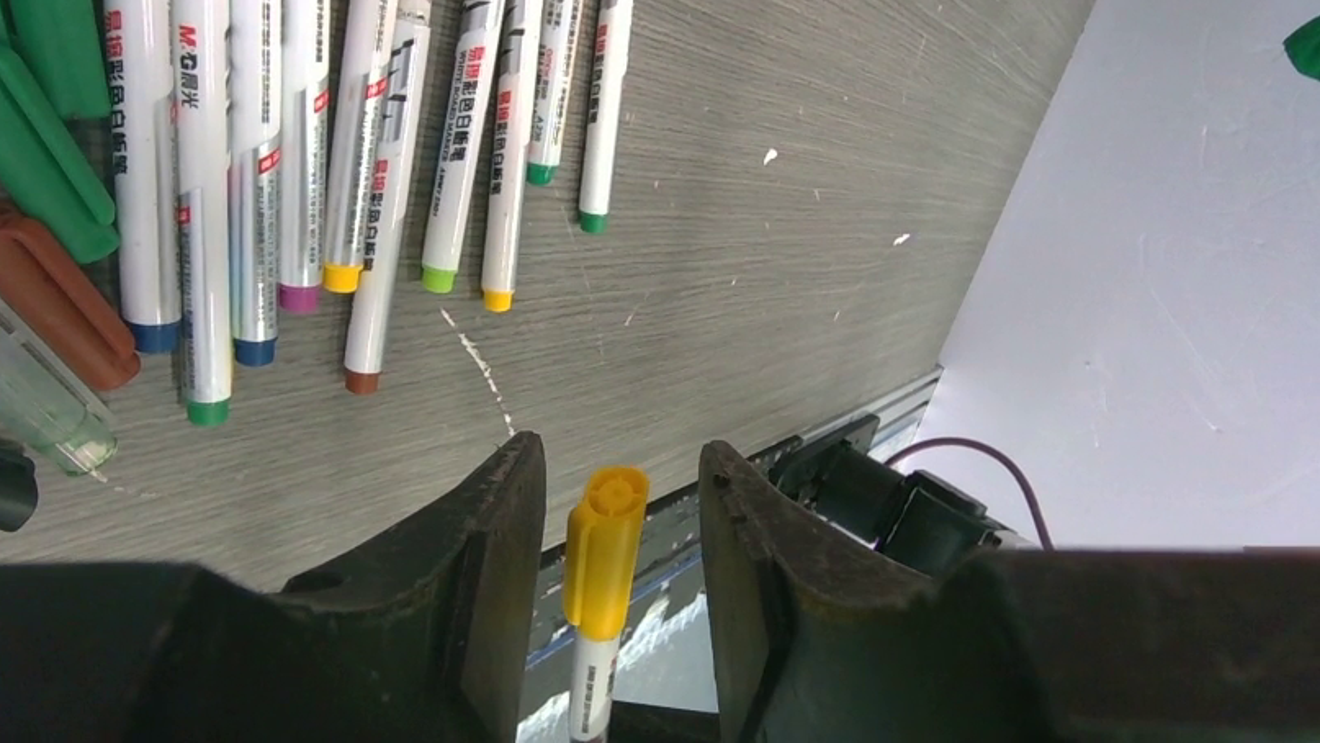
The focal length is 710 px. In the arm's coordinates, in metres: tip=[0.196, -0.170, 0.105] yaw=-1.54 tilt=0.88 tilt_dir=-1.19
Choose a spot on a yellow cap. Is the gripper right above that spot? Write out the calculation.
Yellow cap: at (607, 514)
Spot straight below the gripper: (393, 307)
Offset right in the image ~ -0.019 m, after correcting for the viewing angle (in raw pixels, the point is right of the landing spot)
Offset up in the image ~ 0.003 m
Image right, in the arm's axes = (cos(yaw), sin(yaw)) = (cos(-1.54), sin(-1.54)) = (0.031, -1.000)
Image up, in the arm's axes = (-sin(yaw), cos(yaw)) = (1.000, 0.031)
Move = offset right * image right + offset up * image up = -0.019 * (0.031, -1.000) + 0.003 * (1.000, 0.031) = (0.002, 0.019) m
Target = tip + move = (0.196, -0.170) + (0.002, 0.019) = (0.198, -0.151) m
Length of the move = sqrt(0.002**2 + 0.019**2) = 0.019 m
Lined up (within 0.02 m)? 0.019 < 0.02, so yes
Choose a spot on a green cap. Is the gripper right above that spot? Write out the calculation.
Green cap: at (439, 280)
Spot straight below the gripper: (393, 307)
Offset right in the image ~ 0.016 m
Offset up in the image ~ 0.002 m
Image right, in the arm's axes = (cos(yaw), sin(yaw)) = (cos(-1.54), sin(-1.54)) = (0.031, -1.000)
Image up, in the arm's axes = (-sin(yaw), cos(yaw)) = (1.000, 0.031)
Move = offset right * image right + offset up * image up = 0.016 * (0.031, -1.000) + 0.002 * (1.000, 0.031) = (0.002, -0.016) m
Target = tip + move = (0.196, -0.170) + (0.002, -0.016) = (0.198, -0.186) m
Length of the move = sqrt(0.002**2 + (-0.016)**2) = 0.016 m
Lined up (within 0.02 m)? 0.016 < 0.02, so yes
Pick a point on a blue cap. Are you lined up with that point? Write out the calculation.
Blue cap: at (251, 351)
Spot straight below the gripper: (393, 307)
Offset right in the image ~ -0.038 m
Offset up in the image ~ 0.004 m
Image right, in the arm's axes = (cos(yaw), sin(yaw)) = (cos(-1.54), sin(-1.54)) = (0.031, -1.000)
Image up, in the arm's axes = (-sin(yaw), cos(yaw)) = (1.000, 0.031)
Move = offset right * image right + offset up * image up = -0.038 * (0.031, -1.000) + 0.004 * (1.000, 0.031) = (0.003, 0.038) m
Target = tip + move = (0.196, -0.170) + (0.003, 0.038) = (0.199, -0.132) m
Length of the move = sqrt(0.003**2 + 0.038**2) = 0.038 m
Lined up (within 0.02 m)? 0.038 >= 0.02, so no
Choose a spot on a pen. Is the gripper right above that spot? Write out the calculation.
Pen: at (458, 161)
Spot straight below the gripper: (393, 307)
Offset right in the image ~ 0.026 m
Offset up in the image ~ 0.034 m
Image right, in the arm's axes = (cos(yaw), sin(yaw)) = (cos(-1.54), sin(-1.54)) = (0.031, -1.000)
Image up, in the arm's axes = (-sin(yaw), cos(yaw)) = (1.000, 0.031)
Move = offset right * image right + offset up * image up = 0.026 * (0.031, -1.000) + 0.034 * (1.000, 0.031) = (0.035, -0.025) m
Target = tip + move = (0.196, -0.170) + (0.035, -0.025) = (0.231, -0.195) m
Length of the move = sqrt(0.035**2 + (-0.025)**2) = 0.043 m
Lined up (within 0.02 m)? 0.043 >= 0.02, so no
